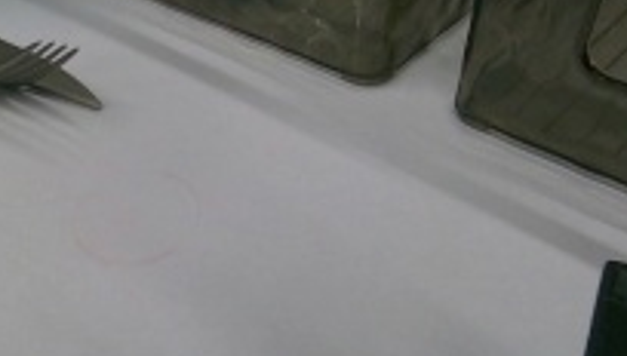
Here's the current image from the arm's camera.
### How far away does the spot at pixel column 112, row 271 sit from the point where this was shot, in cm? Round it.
18 cm

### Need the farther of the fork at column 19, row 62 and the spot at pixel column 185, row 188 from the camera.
The fork at column 19, row 62

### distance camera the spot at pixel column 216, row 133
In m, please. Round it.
0.23 m

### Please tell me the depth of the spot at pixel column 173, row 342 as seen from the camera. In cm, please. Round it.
17 cm

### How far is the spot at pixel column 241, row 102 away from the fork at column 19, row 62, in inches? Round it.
4 in

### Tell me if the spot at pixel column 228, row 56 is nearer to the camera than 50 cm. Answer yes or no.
Yes

